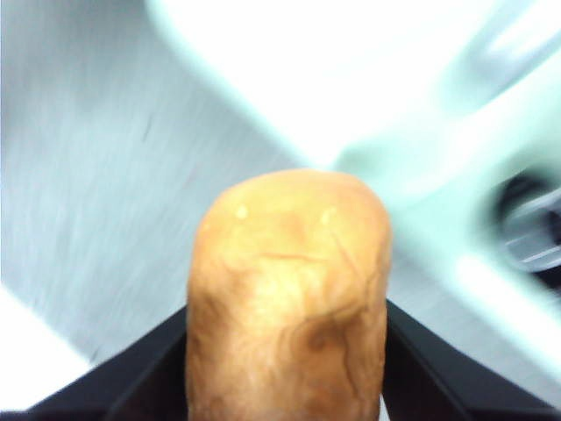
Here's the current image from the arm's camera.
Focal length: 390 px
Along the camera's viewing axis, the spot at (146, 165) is 10.5 inches out.
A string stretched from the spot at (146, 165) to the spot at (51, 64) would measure 3.7 inches.
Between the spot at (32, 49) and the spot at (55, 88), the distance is 1.2 inches.
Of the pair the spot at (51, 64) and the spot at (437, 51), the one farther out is the spot at (51, 64).
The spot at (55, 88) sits 10.6 inches from the camera.
